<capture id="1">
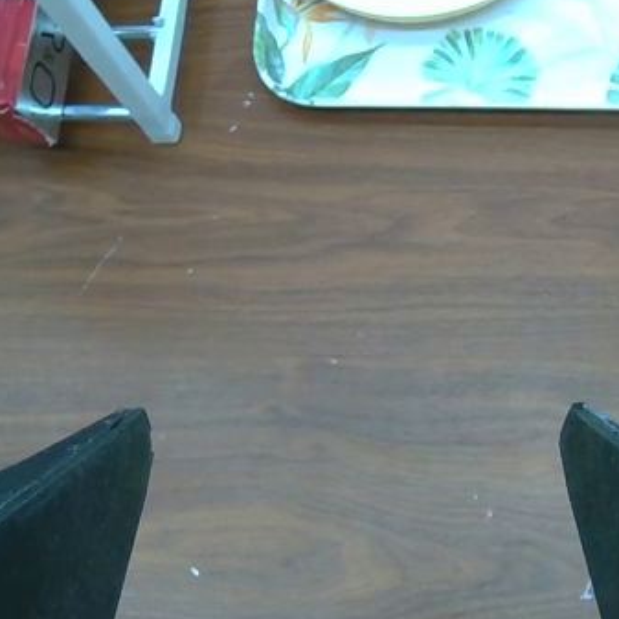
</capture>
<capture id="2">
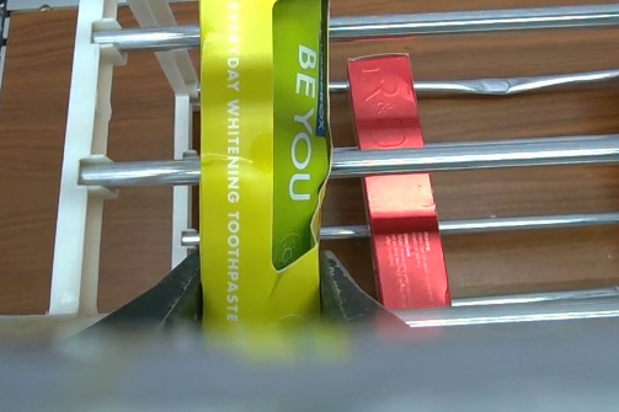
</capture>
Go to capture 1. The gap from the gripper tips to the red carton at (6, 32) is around 0.375m.
